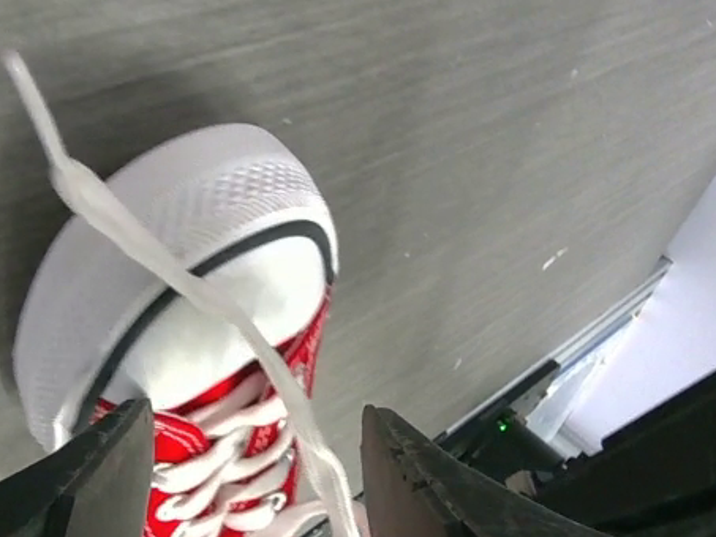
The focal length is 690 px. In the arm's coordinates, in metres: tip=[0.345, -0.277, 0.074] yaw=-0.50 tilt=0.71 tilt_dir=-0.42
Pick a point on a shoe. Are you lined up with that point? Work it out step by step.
Shoe: pixel (228, 259)
Going straight down, the gripper lands at: (214, 373)
Offset right in the picture: about 0.005 m
Offset up in the picture: about 0.033 m
Picture right, in the arm's axes = (cos(yaw), sin(yaw)) = (cos(-0.50), sin(-0.50)) = (0.878, -0.479)
Picture up, in the arm's axes = (-sin(yaw), cos(yaw)) = (0.479, 0.878)
Move = offset right * picture right + offset up * picture up = 0.005 * (0.878, -0.479) + 0.033 * (0.479, 0.878) = (0.020, 0.027) m
Goal = tip + move = (0.345, -0.277) + (0.020, 0.027) = (0.365, -0.250) m
Length of the move = sqrt(0.020^2 + 0.027^2) = 0.034 m
Lined up (within 0.02 m)? 0.034 >= 0.02, so no
